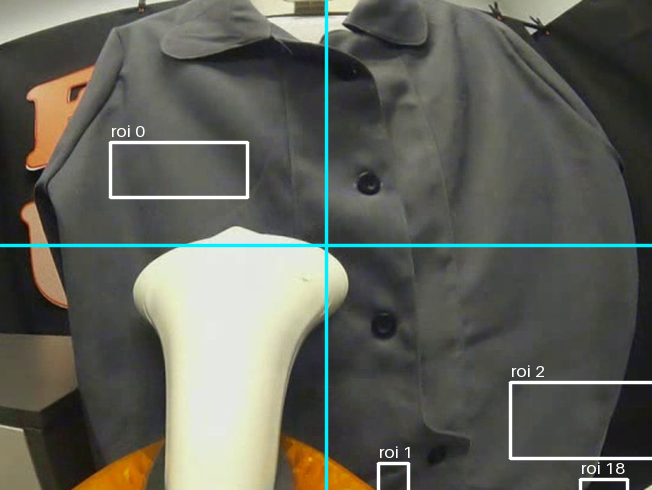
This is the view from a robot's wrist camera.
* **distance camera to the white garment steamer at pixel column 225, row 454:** 9.4cm
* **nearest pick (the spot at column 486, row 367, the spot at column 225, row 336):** The spot at column 225, row 336
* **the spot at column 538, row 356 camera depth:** 24.6cm
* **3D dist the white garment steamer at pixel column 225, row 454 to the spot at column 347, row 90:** 27.0cm
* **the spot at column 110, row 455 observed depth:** 18.7cm
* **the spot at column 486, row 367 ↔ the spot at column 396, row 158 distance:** 17.2cm
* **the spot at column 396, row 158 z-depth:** 26.8cm
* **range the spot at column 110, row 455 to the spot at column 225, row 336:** 16.6cm
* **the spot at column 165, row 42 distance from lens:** 28.4cm
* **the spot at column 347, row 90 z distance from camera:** 27.1cm
